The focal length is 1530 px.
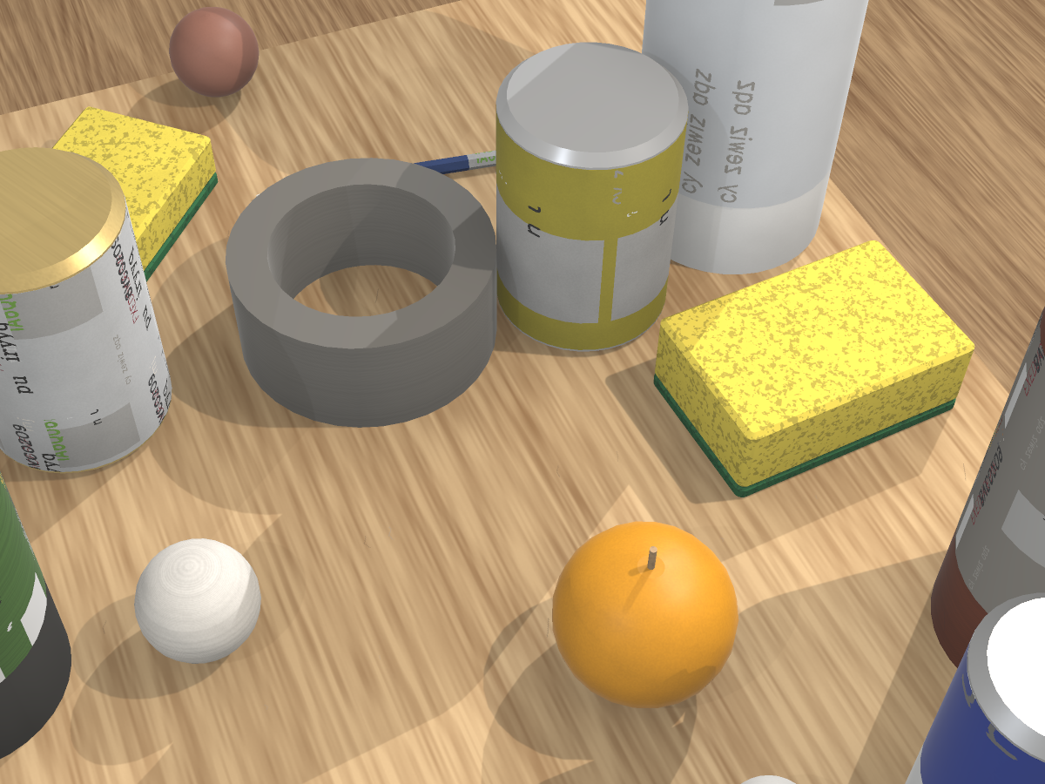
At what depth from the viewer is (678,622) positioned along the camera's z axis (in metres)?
0.50

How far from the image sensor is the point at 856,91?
222.1 cm

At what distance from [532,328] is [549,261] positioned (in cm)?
4.4

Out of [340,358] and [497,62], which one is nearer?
[340,358]

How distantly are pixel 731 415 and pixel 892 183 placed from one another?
1605 mm

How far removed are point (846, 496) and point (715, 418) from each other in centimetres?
6.2

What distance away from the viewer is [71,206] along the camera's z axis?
1.777 ft

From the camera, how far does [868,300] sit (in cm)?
61.4

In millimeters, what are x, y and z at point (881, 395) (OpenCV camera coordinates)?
(139, 1, 591)

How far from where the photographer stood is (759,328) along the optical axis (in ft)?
1.98

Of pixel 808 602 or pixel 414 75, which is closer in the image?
pixel 808 602

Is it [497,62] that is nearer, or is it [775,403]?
[775,403]

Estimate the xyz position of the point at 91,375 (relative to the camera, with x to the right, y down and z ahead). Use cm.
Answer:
(-15.9, -0.6, 56.2)

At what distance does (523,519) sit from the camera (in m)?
0.59

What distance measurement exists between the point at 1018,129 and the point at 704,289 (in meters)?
1.66

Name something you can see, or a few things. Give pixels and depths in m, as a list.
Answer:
- sponge [809, 366]: 0.591 m

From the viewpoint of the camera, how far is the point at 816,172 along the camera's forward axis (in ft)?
2.13

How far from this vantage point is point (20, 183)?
549 millimetres
